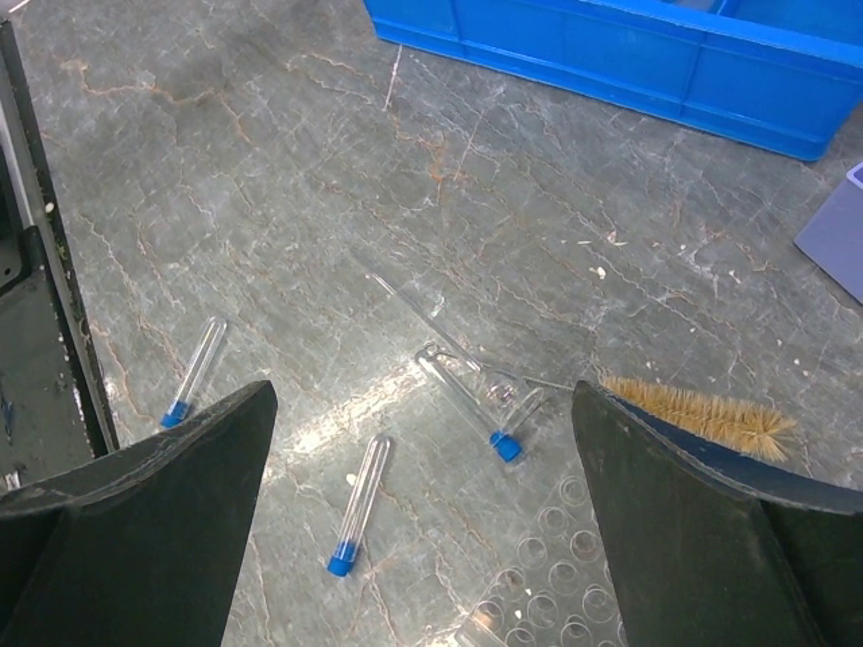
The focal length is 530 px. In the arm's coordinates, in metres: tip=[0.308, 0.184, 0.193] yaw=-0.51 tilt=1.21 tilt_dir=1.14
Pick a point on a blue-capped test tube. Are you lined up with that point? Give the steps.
Blue-capped test tube: at (364, 492)
Spot straight below the gripper: (490, 456)
Gap right in the image ≈ -0.078 m
Gap up in the image ≈ -0.020 m
Image right, in the arm's axes = (cos(yaw), sin(yaw)) = (cos(-0.51), sin(-0.51)) = (0.873, -0.488)
Image up, in the arm's axes = (-sin(yaw), cos(yaw)) = (0.488, 0.873)
Move = gap right × image right + gap up × image up = -0.078 × (0.873, -0.488) + (-0.020) × (0.488, 0.873) = (-0.078, 0.021) m
Goal = tip + move = (0.308, 0.184) + (-0.078, 0.021) = (0.230, 0.205) m
Distance to move = √((-0.078)² + 0.021²) = 0.081 m
Lined up (within 0.02 m)? 0.081 ≥ 0.02, so no
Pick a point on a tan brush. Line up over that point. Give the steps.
Tan brush: at (750, 427)
Spot straight below the gripper: (490, 456)
Gap right in the image ≈ 0.134 m
Gap up in the image ≈ 0.008 m
Image right, in the arm's axes = (cos(yaw), sin(yaw)) = (cos(-0.51), sin(-0.51)) = (0.873, -0.488)
Image up, in the arm's axes = (-sin(yaw), cos(yaw)) = (0.488, 0.873)
Move = gap right × image right + gap up × image up = 0.134 × (0.873, -0.488) + 0.008 × (0.488, 0.873) = (0.121, -0.058) m
Goal = tip + move = (0.308, 0.184) + (0.121, -0.058) = (0.429, 0.126) m
Distance to move = √(0.121² + (-0.058)²) = 0.134 m
Lined up already (within 0.02 m)? 0.134 ≥ 0.02, so no
